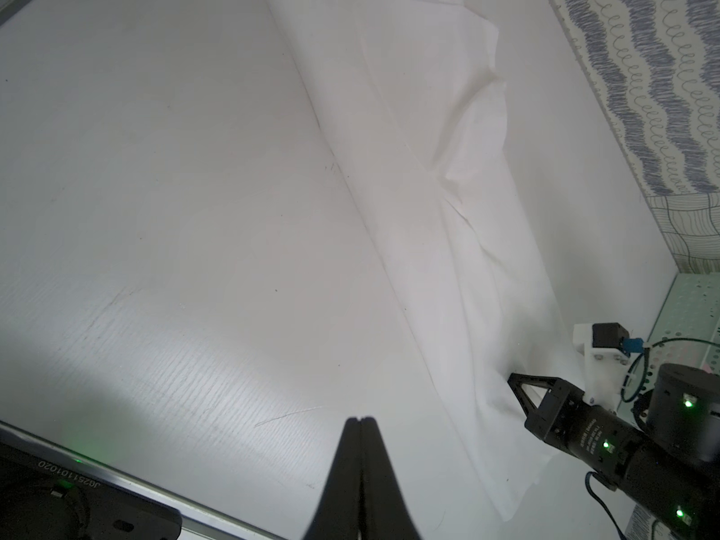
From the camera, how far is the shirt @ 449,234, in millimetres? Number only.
372
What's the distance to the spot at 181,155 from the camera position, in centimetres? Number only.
25
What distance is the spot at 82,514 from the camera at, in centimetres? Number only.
23
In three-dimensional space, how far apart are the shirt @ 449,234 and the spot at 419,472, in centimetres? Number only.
28
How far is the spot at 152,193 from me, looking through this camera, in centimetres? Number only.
25
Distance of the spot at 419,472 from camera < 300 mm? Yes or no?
no
